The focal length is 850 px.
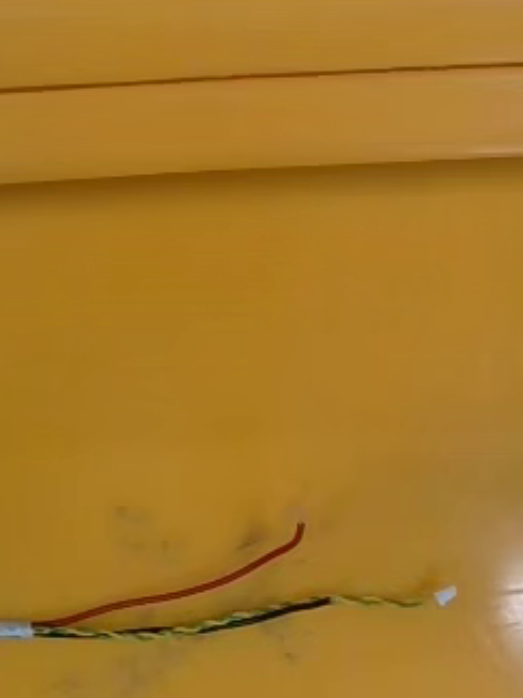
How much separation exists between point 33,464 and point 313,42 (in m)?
0.14

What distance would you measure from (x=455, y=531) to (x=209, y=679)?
0.09 meters

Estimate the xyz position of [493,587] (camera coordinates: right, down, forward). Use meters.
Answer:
(0.069, 0.071, 0.260)

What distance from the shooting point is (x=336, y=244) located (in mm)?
218

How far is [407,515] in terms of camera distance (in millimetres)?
248

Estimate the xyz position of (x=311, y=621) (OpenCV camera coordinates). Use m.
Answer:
(0.014, 0.081, 0.256)

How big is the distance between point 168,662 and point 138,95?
180mm

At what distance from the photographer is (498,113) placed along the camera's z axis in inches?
5.78

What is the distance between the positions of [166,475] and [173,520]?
14 mm

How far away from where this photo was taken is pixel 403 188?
21.5 centimetres

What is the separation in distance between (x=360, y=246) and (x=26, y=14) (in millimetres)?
110

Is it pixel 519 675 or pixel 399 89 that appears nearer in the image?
pixel 399 89

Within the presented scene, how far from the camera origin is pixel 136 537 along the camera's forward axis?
240mm

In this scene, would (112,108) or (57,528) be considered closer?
(112,108)

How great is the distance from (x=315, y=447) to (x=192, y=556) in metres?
0.05

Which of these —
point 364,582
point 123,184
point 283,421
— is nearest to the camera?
point 123,184

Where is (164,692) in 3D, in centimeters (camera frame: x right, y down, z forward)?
(-3.0, 10.5, 26.0)

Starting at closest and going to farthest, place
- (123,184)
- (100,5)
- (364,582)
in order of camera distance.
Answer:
(100,5) → (123,184) → (364,582)

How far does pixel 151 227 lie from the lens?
21.1cm

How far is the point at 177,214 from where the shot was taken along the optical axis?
0.21 meters

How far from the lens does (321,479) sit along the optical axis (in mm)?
240

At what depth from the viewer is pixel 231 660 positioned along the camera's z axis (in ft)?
0.85

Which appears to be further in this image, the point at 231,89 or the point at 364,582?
the point at 364,582
